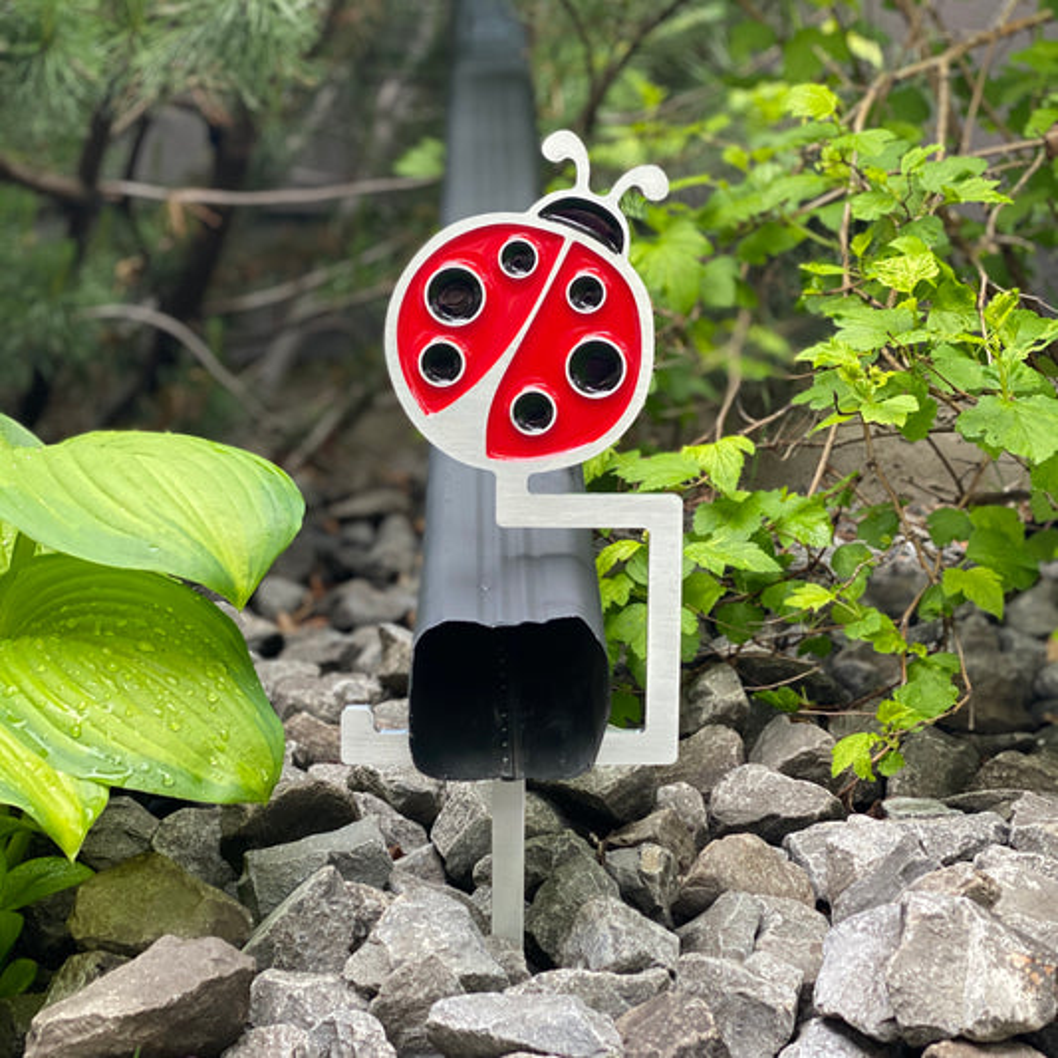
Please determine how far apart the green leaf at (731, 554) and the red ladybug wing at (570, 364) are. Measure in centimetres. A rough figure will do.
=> Approx. 18 centimetres.
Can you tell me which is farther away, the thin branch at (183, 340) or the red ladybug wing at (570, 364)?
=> The thin branch.
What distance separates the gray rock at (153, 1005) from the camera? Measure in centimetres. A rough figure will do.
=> Approx. 96 centimetres.
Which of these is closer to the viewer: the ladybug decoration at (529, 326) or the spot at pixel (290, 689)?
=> The ladybug decoration at (529, 326).
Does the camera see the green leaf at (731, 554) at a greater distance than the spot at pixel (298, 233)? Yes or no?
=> No.
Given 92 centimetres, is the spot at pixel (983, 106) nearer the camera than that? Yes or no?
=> No.
